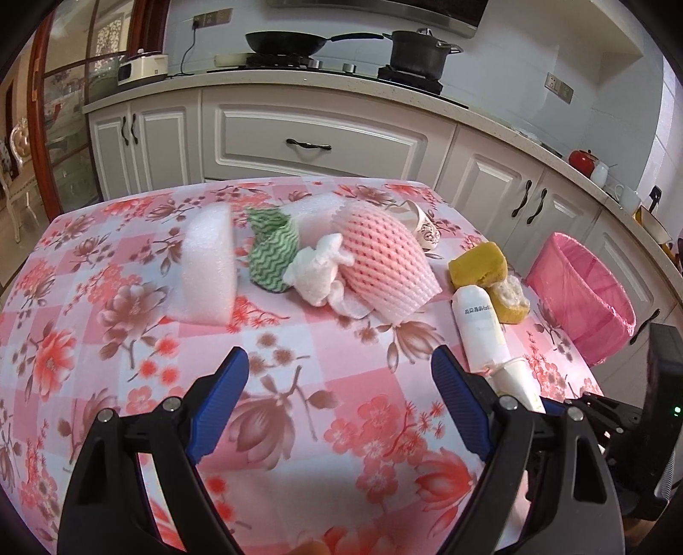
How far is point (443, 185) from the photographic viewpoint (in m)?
0.659

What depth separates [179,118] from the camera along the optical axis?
624mm

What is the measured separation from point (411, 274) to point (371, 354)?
3.00 inches

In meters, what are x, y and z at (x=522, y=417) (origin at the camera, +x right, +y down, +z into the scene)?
(0.058, 0.044, 0.061)

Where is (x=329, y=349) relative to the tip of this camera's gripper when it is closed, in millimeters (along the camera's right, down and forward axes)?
(-8, 21, 80)

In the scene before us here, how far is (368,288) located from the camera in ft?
0.755

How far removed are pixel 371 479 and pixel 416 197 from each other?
1.515 feet

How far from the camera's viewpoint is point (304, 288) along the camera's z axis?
21.4 centimetres

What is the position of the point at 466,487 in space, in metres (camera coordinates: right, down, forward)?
(0.095, 0.156, 0.135)

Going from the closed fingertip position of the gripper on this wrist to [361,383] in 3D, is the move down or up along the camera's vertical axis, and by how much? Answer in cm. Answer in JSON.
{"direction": "down", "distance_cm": 4.5}

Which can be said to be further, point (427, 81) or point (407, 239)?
point (427, 81)

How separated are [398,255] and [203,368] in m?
0.185

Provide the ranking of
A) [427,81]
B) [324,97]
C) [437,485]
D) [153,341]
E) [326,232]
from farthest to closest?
[427,81], [324,97], [326,232], [153,341], [437,485]

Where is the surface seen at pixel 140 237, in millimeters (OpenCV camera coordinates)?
(-261, -57, 268)

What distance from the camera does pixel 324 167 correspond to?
694 mm

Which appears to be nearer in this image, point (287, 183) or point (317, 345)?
point (317, 345)

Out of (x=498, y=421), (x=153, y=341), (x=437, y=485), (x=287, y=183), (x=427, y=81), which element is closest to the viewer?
(x=498, y=421)

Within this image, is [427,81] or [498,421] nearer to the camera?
[498,421]

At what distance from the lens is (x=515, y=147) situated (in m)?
0.519

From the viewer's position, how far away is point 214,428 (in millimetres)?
74

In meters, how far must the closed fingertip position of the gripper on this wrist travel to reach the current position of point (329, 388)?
0.073

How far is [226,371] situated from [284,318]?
0.131 metres

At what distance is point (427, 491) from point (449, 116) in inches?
27.03

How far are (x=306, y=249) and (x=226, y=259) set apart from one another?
67mm

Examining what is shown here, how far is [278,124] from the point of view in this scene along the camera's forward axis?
0.623m

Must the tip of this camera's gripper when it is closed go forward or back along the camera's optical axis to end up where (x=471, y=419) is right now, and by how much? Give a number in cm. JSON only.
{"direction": "back", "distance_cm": 5.7}

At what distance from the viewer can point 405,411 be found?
180 millimetres
